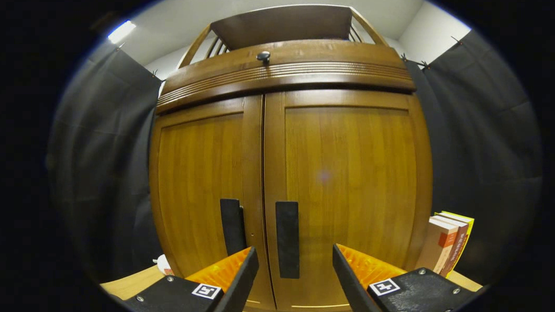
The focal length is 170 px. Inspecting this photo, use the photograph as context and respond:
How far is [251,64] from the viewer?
28.4cm

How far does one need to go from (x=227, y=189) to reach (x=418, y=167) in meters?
0.318

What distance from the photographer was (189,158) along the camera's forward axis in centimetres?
28.2

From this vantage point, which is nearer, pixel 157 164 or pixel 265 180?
pixel 265 180

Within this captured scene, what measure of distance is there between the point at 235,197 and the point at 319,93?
0.770ft

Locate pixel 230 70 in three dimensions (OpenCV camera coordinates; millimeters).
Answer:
(-98, -198, 290)

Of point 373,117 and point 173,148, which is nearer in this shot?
point 373,117

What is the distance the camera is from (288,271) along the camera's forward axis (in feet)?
0.639

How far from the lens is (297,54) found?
270mm

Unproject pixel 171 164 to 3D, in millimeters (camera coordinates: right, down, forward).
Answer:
(-213, 14, 289)

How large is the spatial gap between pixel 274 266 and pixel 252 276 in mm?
156

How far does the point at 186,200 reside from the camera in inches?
10.69

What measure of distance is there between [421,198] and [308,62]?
0.337 metres

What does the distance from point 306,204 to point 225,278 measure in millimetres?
173

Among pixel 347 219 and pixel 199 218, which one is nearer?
pixel 347 219

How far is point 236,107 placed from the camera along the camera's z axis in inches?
10.97

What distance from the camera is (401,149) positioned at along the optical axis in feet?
0.695

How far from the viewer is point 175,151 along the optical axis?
0.956 feet

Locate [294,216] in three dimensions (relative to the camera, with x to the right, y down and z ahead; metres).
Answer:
(0.022, 0.094, 0.214)

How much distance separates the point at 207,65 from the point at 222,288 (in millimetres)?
431

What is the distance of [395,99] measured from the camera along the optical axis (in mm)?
222
